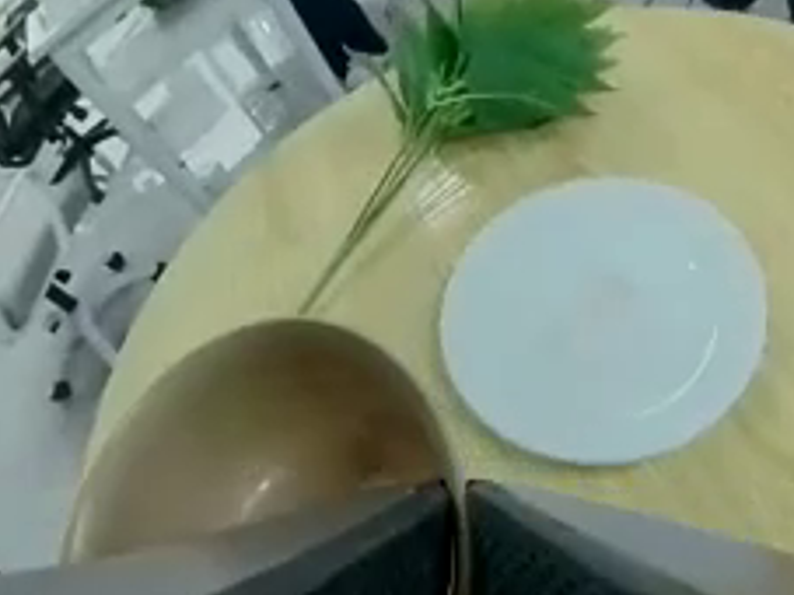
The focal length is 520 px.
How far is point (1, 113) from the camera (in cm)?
173.2
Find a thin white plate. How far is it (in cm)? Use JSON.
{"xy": [610, 306], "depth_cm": 23.6}
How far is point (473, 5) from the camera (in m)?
0.30
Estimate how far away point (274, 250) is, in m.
0.35
